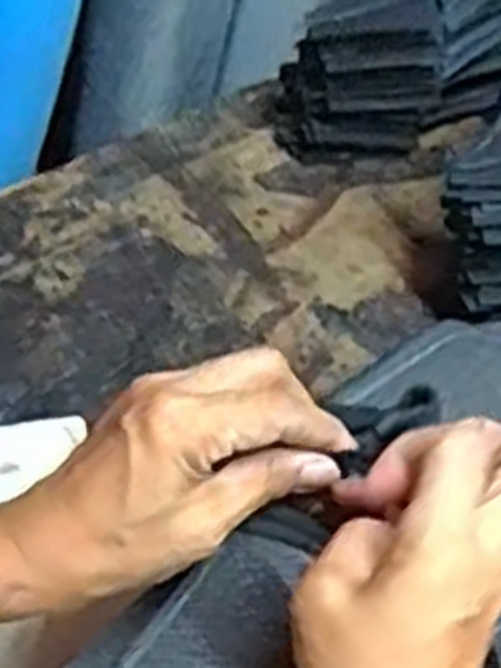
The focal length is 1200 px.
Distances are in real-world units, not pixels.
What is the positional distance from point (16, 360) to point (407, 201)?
256 mm

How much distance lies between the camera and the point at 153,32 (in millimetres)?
868

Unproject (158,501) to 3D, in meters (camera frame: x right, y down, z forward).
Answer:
(-0.032, 0.057, 0.406)

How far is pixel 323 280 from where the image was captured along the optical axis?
708 millimetres

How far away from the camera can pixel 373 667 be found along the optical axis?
1.183 ft

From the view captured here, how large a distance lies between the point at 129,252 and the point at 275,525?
30.9cm

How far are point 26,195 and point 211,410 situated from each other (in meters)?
0.364

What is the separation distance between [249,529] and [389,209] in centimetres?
34.5

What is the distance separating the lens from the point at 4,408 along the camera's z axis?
0.652 metres

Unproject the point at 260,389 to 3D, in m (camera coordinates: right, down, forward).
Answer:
(0.004, 0.020, 0.427)

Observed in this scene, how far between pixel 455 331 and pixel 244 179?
0.232 meters

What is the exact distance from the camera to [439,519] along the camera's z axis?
36.8 cm

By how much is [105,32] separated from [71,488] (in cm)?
53.9

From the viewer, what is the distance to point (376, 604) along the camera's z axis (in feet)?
1.197

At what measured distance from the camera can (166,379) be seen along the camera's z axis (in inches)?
16.65

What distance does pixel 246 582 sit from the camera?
1.424 ft

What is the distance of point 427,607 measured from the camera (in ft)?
1.182

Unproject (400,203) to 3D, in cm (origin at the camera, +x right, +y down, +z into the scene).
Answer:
(9.2, -7.9, 74.6)
